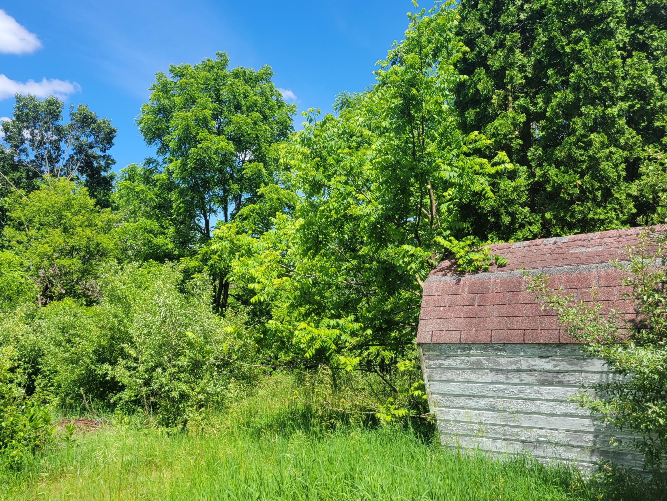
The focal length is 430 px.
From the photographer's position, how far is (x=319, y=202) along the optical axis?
7.42 m

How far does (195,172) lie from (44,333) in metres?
7.47

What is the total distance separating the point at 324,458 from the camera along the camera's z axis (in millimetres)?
4849

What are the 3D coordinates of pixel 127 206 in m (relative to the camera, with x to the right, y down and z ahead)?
(-8.69, -1.86, 17.48)

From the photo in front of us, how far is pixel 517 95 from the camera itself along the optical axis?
489 inches

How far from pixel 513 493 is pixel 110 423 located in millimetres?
7606

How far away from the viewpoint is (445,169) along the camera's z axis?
6535 mm

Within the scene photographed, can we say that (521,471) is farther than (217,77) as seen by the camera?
No

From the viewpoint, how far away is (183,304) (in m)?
9.76

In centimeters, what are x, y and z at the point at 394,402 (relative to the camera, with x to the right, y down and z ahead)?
(96, 245, 711)

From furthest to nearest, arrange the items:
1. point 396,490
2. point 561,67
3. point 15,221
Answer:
point 15,221, point 561,67, point 396,490

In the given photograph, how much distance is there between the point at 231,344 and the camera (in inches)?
362

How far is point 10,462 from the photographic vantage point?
5669mm

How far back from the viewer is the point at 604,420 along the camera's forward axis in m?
4.45

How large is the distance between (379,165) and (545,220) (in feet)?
21.3

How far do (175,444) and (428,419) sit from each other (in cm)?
388

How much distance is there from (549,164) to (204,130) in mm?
11433

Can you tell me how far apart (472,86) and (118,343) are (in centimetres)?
1170

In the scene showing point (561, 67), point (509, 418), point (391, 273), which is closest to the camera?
point (509, 418)

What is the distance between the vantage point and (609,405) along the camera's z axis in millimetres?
4360

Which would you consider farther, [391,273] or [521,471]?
[391,273]

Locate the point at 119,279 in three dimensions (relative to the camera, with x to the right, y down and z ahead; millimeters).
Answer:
(-5962, 812, 11573)

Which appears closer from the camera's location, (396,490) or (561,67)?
(396,490)
